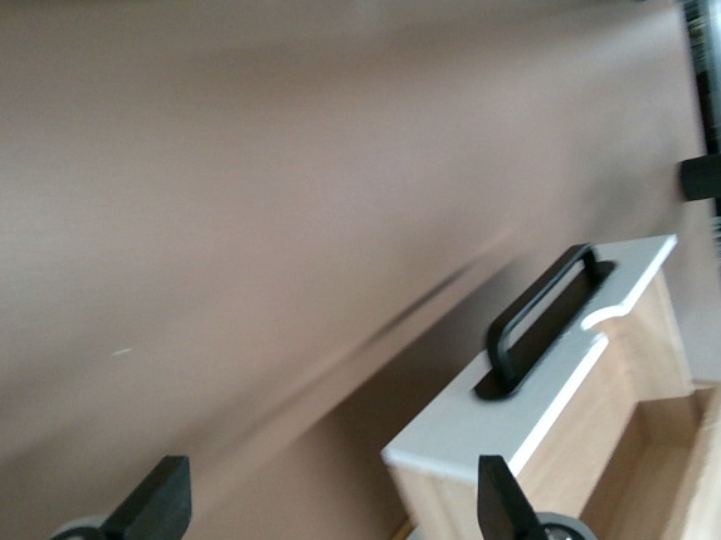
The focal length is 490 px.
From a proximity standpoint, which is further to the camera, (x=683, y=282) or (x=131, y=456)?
(x=683, y=282)

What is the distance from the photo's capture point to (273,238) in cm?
37.6

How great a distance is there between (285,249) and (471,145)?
28.8 cm

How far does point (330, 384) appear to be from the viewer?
1.322 feet

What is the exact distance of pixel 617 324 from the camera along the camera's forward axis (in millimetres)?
477

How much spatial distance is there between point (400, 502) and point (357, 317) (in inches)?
7.14

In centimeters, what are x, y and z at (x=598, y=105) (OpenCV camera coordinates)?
(40.5, -28.1, 82.6)

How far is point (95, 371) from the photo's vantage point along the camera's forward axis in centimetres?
28.6

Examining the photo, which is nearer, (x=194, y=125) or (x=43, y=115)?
(x=43, y=115)

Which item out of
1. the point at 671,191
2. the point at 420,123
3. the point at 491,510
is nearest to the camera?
the point at 491,510

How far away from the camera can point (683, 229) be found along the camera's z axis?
113.7cm

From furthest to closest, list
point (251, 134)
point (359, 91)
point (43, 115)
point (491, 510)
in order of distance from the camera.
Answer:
point (359, 91) → point (251, 134) → point (43, 115) → point (491, 510)

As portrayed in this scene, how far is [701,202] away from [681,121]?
23.7cm

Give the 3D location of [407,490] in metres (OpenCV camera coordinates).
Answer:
(0.029, 0.140, 0.304)

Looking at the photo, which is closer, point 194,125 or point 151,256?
point 151,256

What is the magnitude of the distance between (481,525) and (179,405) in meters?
0.234

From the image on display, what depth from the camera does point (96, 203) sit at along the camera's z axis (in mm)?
295

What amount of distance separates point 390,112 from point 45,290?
1.085ft

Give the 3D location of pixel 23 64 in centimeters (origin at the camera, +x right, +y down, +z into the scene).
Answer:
(-18.8, -11.4, 27.4)

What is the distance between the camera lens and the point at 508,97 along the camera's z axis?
2.052 ft

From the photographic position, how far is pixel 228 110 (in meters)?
0.358

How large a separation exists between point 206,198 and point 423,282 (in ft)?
0.771

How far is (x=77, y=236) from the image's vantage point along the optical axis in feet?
0.939
